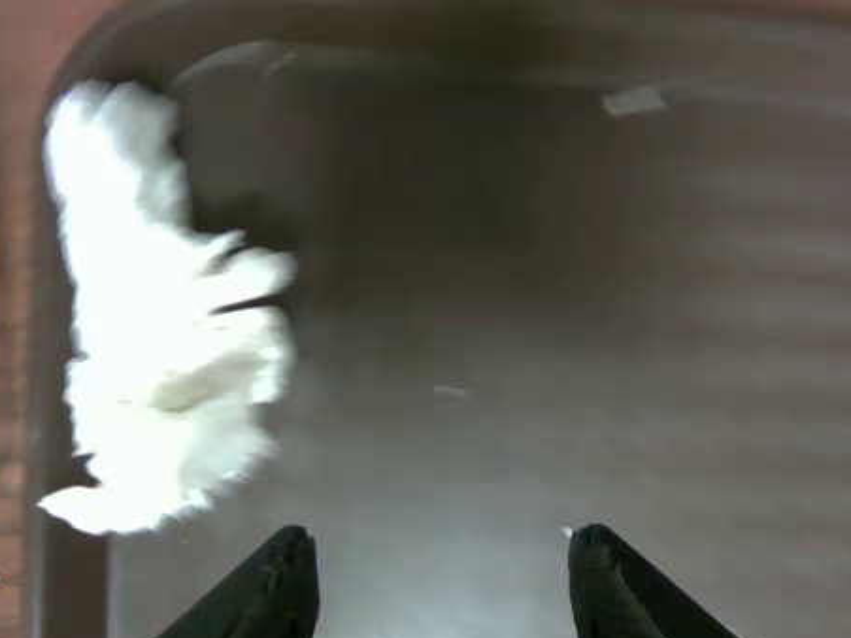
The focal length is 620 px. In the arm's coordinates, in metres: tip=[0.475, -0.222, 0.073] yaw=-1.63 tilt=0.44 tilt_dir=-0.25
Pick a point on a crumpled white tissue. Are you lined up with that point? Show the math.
Crumpled white tissue: at (161, 321)
Spot straight below the gripper: (411, 460)
Offset right in the picture ≈ -0.057 m
Offset up in the picture ≈ 0.036 m
Picture right, in the arm's axes = (cos(yaw), sin(yaw)) = (cos(-1.63), sin(-1.63)) = (-0.059, -0.998)
Picture up, in the arm's axes = (-sin(yaw), cos(yaw)) = (0.998, -0.059)
Move = offset right × picture right + offset up × picture up = -0.057 × (-0.059, -0.998) + 0.036 × (0.998, -0.059) = (0.039, 0.055) m
New position = tip + move = (0.475, -0.222) + (0.039, 0.055) = (0.514, -0.167) m
Length of the move = √(0.039² + 0.055²) = 0.067 m
Lined up (within 0.02 m)? 0.067 ≥ 0.02, so no
